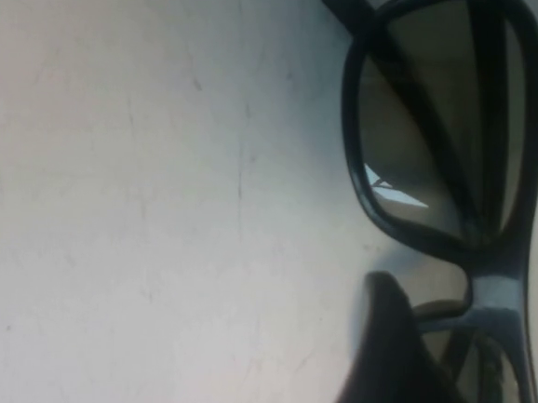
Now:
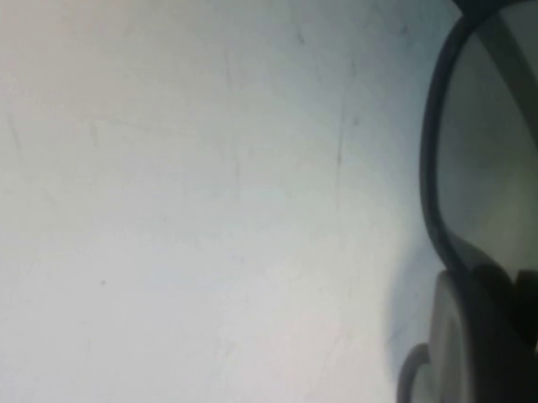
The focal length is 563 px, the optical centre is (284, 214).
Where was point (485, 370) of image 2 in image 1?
on the gripper
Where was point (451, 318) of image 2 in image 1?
on the gripper
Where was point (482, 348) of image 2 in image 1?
on the gripper
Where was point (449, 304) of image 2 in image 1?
on the gripper
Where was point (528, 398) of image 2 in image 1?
on the gripper
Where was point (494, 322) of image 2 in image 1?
on the gripper
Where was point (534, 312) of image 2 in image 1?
on the gripper
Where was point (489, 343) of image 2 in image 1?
on the gripper
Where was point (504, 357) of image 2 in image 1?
on the gripper
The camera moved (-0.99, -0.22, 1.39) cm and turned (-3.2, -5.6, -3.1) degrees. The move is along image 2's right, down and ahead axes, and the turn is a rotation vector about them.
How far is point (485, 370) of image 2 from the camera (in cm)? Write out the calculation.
In image 1: it moves with the camera, so can't triangulate
Depth by eye: about 7.8 cm
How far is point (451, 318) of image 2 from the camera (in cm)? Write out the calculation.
In image 1: it moves with the camera, so can't triangulate
Depth by eye: about 9.9 cm
